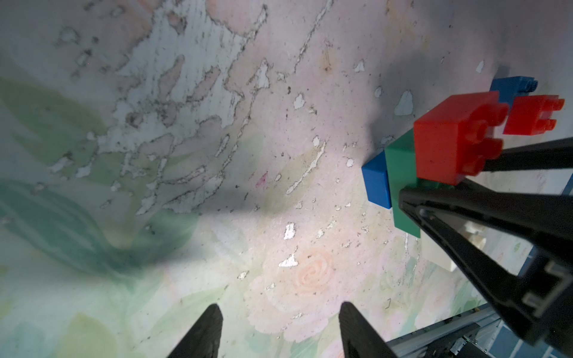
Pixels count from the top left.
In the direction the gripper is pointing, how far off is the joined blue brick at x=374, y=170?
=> Around 7.0 centimetres to go.
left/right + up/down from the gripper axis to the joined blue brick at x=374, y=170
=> It's 6.7 centimetres right and 3.6 centimetres up.
